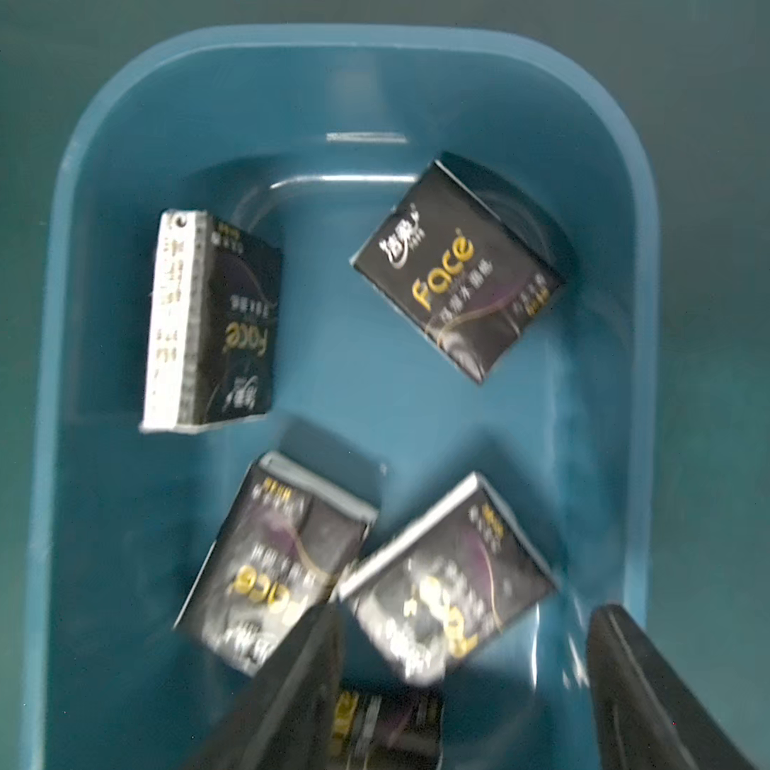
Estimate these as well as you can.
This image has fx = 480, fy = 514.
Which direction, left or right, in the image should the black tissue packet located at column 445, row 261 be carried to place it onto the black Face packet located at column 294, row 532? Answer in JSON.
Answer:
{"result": "left"}
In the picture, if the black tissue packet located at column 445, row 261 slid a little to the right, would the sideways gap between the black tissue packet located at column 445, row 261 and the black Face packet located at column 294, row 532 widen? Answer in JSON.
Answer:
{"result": "yes"}
